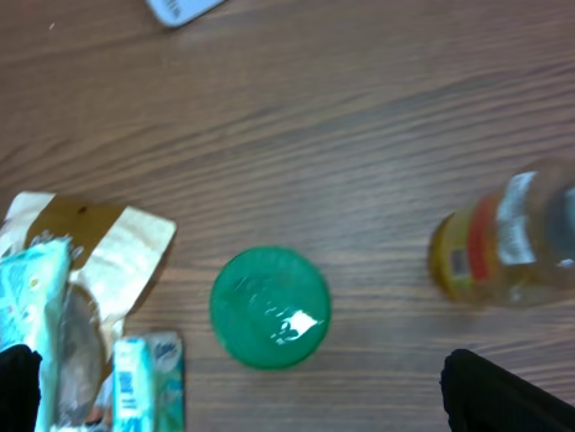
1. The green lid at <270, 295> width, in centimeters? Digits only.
6.3
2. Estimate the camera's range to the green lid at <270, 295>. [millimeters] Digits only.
211
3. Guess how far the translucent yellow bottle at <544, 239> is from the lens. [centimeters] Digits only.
14.1
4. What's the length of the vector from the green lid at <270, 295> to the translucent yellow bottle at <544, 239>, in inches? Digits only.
4.8
